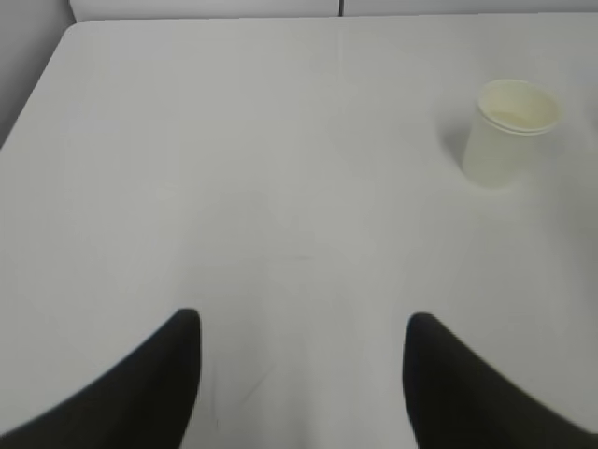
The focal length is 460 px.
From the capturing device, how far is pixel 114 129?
509mm

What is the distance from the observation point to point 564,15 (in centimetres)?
67.5

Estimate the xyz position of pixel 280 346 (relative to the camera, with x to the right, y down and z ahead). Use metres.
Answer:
(-0.014, 0.105, 0.351)

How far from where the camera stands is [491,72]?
1.921 ft

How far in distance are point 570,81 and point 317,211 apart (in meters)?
0.382

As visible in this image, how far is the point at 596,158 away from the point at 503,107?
5.04 inches

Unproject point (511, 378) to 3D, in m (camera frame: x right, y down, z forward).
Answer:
(0.155, 0.123, 0.337)

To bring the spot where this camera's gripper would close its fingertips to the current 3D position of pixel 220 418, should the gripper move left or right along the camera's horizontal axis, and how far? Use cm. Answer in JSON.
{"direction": "left", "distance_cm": 5.6}

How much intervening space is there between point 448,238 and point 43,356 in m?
0.344

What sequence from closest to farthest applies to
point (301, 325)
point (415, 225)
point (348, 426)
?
point (348, 426), point (301, 325), point (415, 225)

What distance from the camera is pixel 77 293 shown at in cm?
38.0

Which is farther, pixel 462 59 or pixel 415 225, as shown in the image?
pixel 462 59

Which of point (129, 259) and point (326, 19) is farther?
point (326, 19)

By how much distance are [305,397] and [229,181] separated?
22.2 cm

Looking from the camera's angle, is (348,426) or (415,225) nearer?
(348,426)

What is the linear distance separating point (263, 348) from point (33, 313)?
0.186 metres

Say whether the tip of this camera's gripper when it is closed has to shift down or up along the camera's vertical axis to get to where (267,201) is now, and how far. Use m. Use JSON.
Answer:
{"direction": "up", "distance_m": 0.039}

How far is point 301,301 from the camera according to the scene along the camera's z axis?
1.233 feet

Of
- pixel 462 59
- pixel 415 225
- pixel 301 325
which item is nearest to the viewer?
pixel 301 325

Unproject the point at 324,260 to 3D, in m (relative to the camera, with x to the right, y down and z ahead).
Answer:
(0.023, 0.045, 0.402)

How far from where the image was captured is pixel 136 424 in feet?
0.252

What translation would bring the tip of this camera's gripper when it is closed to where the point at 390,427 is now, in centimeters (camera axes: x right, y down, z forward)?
(6.0, 11.7, 19.5)

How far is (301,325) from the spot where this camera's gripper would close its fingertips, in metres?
0.249

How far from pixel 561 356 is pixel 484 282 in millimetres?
75

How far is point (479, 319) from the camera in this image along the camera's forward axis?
367 millimetres

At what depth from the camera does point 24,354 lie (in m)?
0.347

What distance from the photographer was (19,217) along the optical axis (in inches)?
16.94
